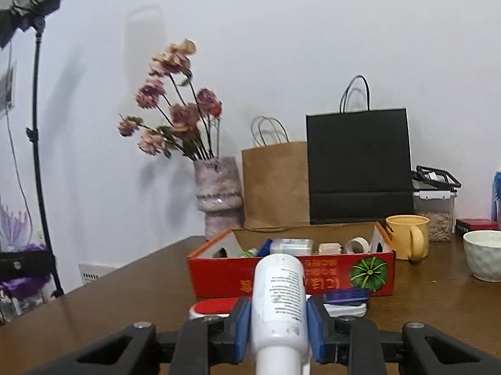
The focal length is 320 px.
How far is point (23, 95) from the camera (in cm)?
130.8
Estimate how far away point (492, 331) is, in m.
0.311
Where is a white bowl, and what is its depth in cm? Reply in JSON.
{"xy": [492, 255], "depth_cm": 42.1}
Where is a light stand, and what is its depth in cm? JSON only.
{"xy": [34, 133], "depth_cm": 79.9}
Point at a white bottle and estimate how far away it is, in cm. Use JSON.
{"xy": [279, 303], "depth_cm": 12.7}
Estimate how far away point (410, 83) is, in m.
0.735
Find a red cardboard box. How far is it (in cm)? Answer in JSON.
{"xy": [321, 282], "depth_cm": 47.8}
